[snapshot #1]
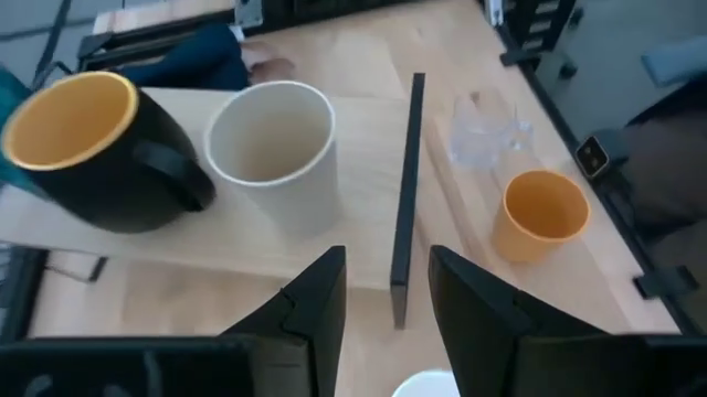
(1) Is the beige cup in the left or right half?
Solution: right
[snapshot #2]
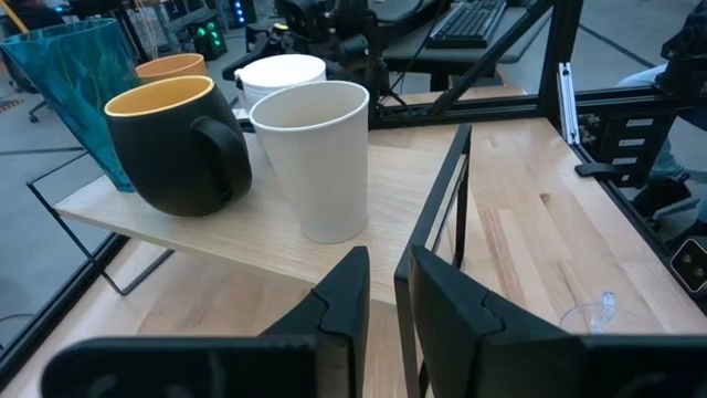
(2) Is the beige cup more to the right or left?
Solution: left
